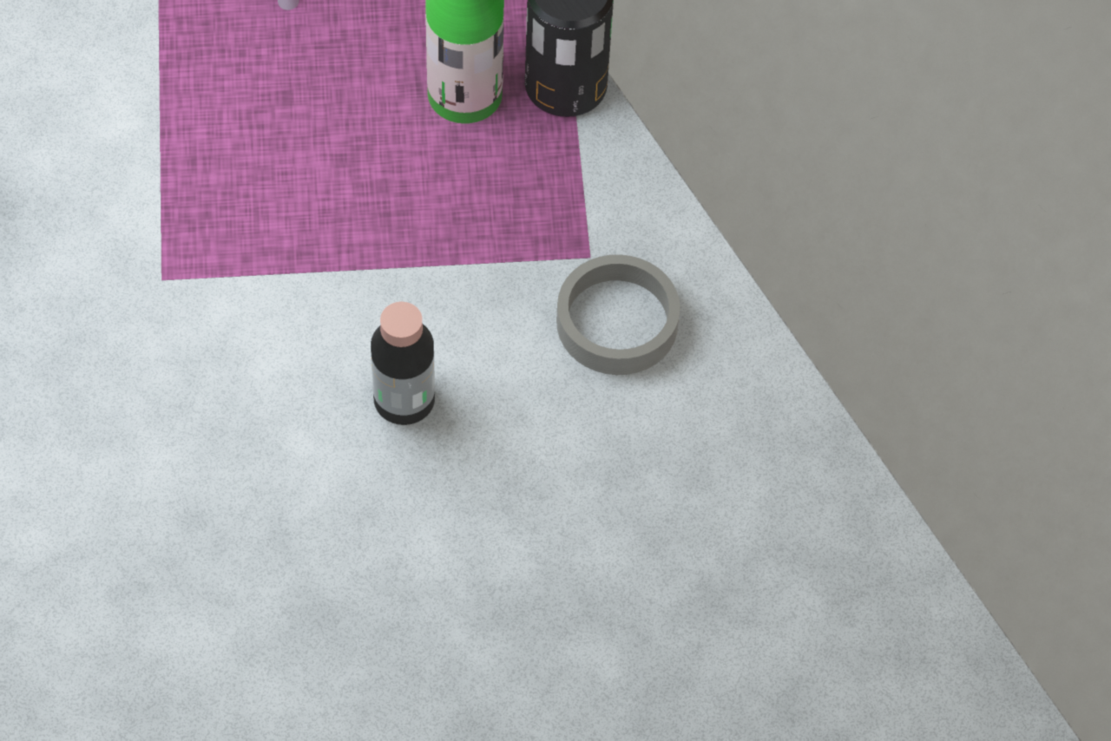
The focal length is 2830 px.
> Tell me how far into the scene point (701, 396) sits, measured from the camera.
2.11 meters.
> Tell me how far into the scene the can near (568, 55) sits, measured from the camera.
2.17 meters.
> Tell me how far into the scene point (936, 275) sits, measured from the camera.
2.93 meters.
> Tell me how far into the scene the bottle near (403, 365) sits, measured from the camera.
2.03 meters.
> Tell me how far into the scene point (641, 355) sits, measured from the camera.
2.10 meters.
> Tell me how far into the scene point (251, 573) sits, measured from the camera.
2.03 meters.
